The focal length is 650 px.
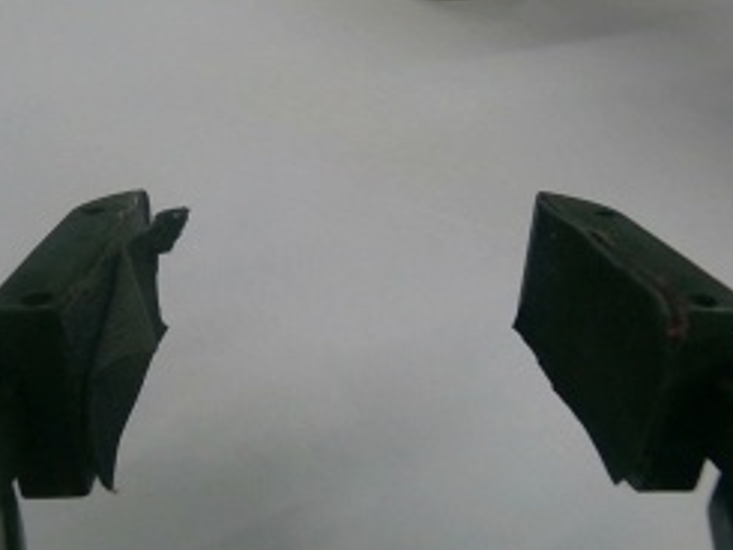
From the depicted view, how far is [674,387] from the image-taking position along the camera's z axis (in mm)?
80

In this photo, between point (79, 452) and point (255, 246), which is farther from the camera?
point (255, 246)

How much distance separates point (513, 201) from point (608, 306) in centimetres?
13.7

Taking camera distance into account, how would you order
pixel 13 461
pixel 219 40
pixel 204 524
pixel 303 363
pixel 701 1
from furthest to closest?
pixel 701 1 → pixel 219 40 → pixel 303 363 → pixel 204 524 → pixel 13 461

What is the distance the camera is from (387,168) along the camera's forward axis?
220 mm

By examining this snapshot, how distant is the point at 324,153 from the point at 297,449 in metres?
0.109

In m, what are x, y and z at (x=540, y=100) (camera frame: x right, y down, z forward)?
(0.070, -0.071, 0.272)

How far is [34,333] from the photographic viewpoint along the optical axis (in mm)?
71

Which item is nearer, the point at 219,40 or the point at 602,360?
the point at 602,360

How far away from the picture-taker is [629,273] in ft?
0.280

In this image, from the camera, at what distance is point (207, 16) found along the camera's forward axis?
265mm

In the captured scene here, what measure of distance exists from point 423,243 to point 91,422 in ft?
0.438

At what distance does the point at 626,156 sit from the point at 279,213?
141 mm

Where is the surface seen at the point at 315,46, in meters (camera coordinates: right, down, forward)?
(-0.021, -0.093, 0.265)

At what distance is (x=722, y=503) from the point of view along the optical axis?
7.7 cm

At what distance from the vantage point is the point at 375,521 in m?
0.137

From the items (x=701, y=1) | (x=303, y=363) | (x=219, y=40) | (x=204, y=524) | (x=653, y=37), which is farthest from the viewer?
(x=701, y=1)

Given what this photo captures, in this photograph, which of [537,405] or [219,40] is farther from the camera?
[219,40]

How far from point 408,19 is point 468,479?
8.64 inches

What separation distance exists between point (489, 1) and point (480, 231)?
17.1 centimetres

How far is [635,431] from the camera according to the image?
0.085 metres

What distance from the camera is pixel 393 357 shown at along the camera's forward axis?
6.58 inches

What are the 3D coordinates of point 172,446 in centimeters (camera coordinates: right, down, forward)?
(-4.2, 3.7, 13.8)
